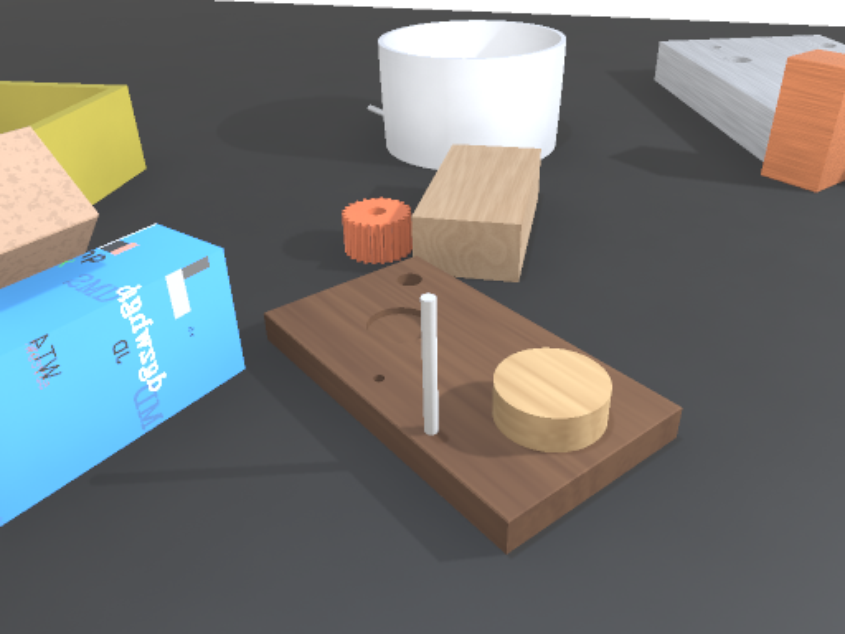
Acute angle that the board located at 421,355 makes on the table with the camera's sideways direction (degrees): 52
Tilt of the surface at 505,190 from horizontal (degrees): 0
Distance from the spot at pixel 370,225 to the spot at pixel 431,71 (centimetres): 13.9
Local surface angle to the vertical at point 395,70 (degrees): 1
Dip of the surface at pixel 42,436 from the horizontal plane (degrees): 90
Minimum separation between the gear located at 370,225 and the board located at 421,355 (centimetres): 2.3
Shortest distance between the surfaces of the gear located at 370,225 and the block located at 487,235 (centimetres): 0.6
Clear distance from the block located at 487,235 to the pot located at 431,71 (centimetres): 3.3
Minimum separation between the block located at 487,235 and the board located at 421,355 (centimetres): 0.6
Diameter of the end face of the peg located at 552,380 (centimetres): 3.8
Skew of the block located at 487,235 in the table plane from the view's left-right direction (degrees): 77
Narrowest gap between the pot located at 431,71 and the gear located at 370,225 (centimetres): 9.8
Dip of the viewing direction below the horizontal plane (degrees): 32
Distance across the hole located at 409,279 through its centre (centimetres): 1.1
